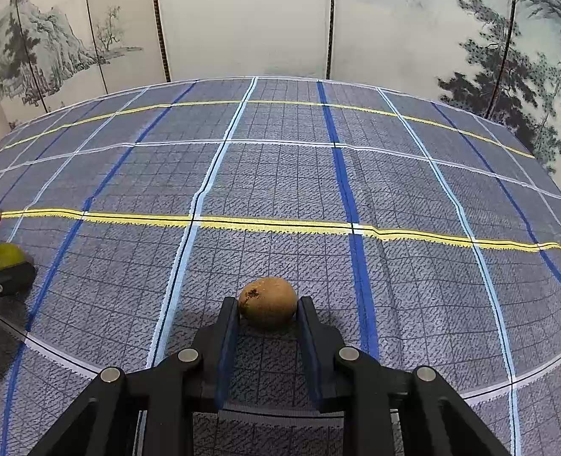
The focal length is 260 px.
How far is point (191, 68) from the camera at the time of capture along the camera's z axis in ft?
2.178

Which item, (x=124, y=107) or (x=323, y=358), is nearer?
(x=323, y=358)

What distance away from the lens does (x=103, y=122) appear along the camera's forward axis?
30.4 cm

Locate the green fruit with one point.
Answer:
[5, 256]

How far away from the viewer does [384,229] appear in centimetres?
16.6

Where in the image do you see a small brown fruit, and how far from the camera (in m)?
(267, 301), 0.109 m

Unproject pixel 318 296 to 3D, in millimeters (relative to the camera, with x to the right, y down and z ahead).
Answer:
(20, 36, 134)

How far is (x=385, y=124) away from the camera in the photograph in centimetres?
28.1

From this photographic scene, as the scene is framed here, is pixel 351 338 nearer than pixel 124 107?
Yes

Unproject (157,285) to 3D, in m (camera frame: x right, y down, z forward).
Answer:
(-0.070, 0.032, 0.135)

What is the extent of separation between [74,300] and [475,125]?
0.564 meters

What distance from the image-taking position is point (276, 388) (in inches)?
3.99

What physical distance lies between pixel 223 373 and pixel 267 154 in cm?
18.7

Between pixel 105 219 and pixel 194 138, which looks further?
pixel 194 138

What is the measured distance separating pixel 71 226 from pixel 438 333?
27.0cm

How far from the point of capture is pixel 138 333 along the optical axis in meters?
0.115

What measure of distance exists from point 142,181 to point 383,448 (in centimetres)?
23.0

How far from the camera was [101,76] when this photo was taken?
81.5 cm

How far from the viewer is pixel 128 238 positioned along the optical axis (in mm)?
157
